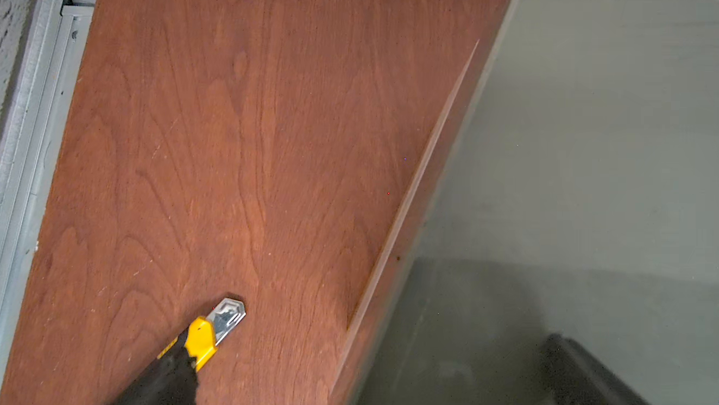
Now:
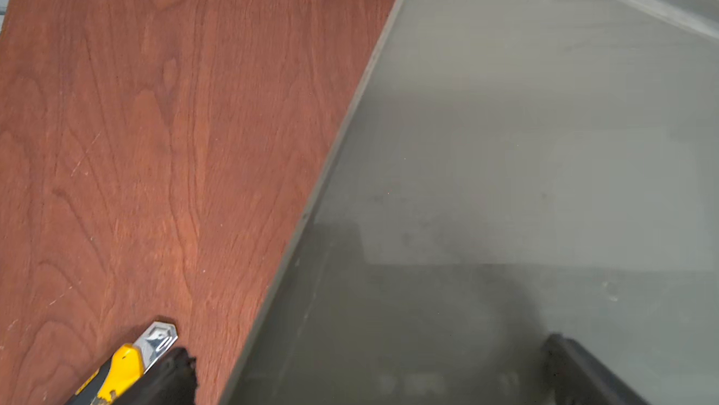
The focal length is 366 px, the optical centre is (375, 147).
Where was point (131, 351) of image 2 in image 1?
[205, 323]
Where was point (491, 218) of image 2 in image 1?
[604, 229]
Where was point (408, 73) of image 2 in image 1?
[519, 80]
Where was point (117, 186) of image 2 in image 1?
[192, 170]
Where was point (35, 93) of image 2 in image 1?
[120, 80]
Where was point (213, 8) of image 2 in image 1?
[280, 1]
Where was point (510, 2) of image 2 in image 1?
[622, 8]
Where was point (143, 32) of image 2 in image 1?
[215, 24]
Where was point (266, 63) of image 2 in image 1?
[329, 56]
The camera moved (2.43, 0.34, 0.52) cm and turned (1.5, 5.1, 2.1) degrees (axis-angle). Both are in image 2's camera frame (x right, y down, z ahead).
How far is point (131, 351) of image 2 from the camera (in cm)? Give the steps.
Same point in image 1: (205, 323)
Lens distortion: small, but non-square pixels can throw off triangulation
Depth ≈ 26.0 cm
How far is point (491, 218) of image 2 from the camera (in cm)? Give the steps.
Same point in image 1: (604, 229)
Lens distortion: small
Without the rotation = (604, 229) rotated by (-1.5, -5.1, -2.1) degrees = (565, 227)
Disparity in x = 565 - 491 = 74 px
Pixels from centre = 565 - 375 = 190 px
Depth = (focal length × move right - pixels from centre × move ahead) / disparity = (366 × 2.43 - 190 × 0.52) / 74 = (889.38 - 98.8) / 74 = 790.58 / 74 = 10.7 cm
